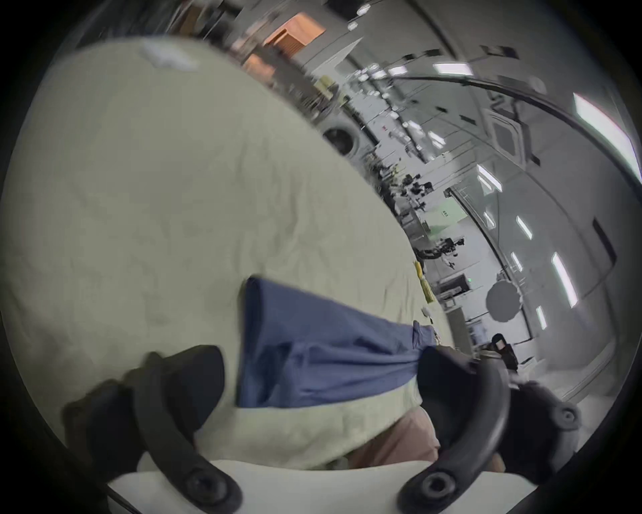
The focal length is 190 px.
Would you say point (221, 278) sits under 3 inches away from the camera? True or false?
false
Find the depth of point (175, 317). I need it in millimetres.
111
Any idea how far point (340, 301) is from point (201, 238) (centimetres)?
22.7
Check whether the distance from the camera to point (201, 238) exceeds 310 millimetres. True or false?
false
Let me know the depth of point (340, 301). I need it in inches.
12.0
